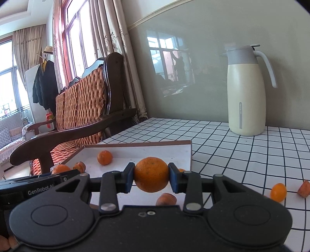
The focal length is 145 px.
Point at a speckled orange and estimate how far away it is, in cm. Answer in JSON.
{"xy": [151, 177], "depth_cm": 11.5}
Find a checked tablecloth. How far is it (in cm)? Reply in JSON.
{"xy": [242, 155], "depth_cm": 30.0}
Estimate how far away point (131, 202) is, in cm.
24.1
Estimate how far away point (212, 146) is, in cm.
37.7
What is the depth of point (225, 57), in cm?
44.4
